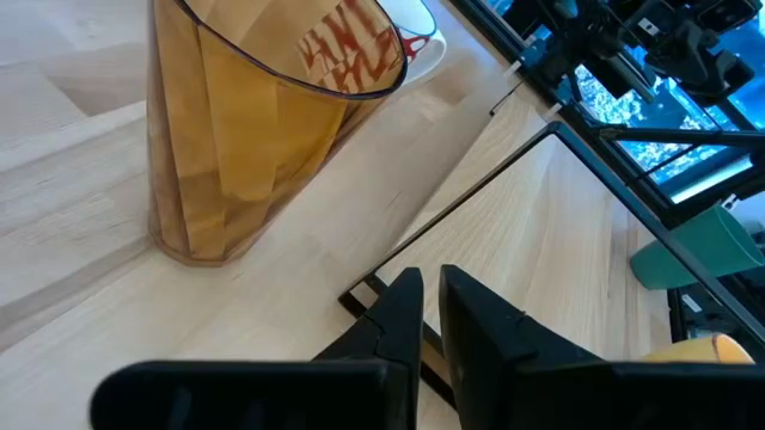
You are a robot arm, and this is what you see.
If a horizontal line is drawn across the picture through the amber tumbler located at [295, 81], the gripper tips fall below it.
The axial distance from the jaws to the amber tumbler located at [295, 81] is 1.0in.
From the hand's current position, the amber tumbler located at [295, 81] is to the left.
